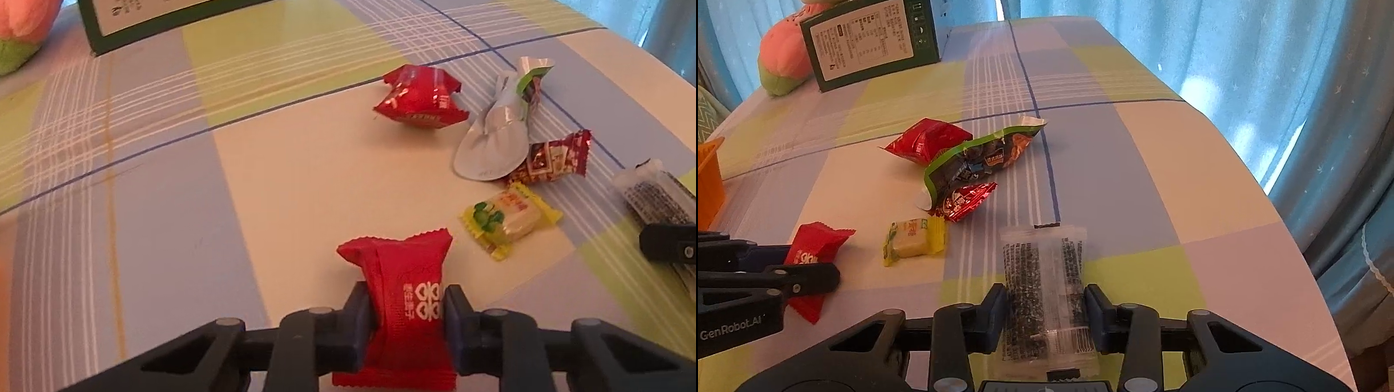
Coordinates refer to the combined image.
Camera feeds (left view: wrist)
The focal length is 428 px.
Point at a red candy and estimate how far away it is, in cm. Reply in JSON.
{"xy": [408, 303], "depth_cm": 14.1}
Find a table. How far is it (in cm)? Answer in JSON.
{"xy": [154, 183], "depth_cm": 21.2}
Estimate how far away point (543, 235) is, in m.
0.21
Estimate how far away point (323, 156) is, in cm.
23.5
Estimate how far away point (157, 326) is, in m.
0.16
